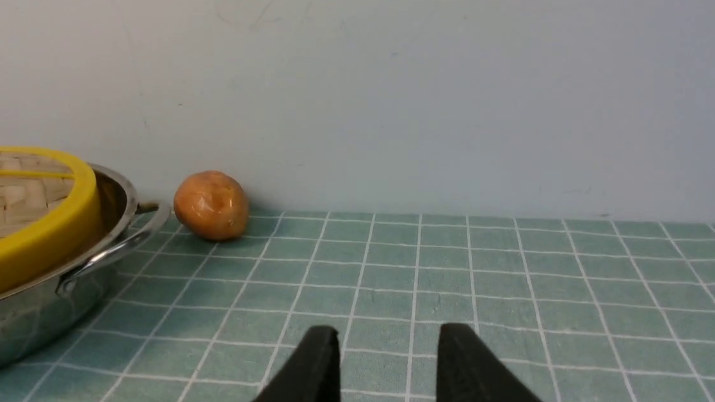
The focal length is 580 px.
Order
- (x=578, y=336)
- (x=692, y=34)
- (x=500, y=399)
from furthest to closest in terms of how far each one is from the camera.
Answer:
(x=692, y=34), (x=578, y=336), (x=500, y=399)

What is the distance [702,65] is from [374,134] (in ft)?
0.973

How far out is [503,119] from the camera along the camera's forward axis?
21.68 inches

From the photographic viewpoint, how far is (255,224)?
59.1cm

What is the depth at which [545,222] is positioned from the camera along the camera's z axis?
58.5cm

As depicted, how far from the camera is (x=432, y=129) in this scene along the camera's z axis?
0.565 meters

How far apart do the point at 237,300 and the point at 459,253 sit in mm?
202

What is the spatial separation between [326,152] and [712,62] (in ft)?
1.171

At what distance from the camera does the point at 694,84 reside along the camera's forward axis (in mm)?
513

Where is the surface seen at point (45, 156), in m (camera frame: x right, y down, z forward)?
(-0.264, -0.038, 0.502)

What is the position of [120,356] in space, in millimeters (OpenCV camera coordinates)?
(-166, 109, 410)

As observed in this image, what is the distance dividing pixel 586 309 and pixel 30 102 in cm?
56.3

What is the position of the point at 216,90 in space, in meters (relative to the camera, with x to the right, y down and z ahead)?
(-0.138, -0.108, 0.574)

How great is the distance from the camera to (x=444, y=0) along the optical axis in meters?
0.512

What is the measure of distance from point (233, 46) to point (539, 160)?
31.1 cm

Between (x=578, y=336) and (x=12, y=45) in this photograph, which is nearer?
(x=578, y=336)

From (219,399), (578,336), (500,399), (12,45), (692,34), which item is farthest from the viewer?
(12,45)

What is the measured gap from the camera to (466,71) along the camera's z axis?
0.536 meters

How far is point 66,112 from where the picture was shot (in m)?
0.602

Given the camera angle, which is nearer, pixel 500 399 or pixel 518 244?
pixel 500 399

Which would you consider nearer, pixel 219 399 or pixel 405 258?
pixel 219 399

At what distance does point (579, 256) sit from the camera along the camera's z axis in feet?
1.706

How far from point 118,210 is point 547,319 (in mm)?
350
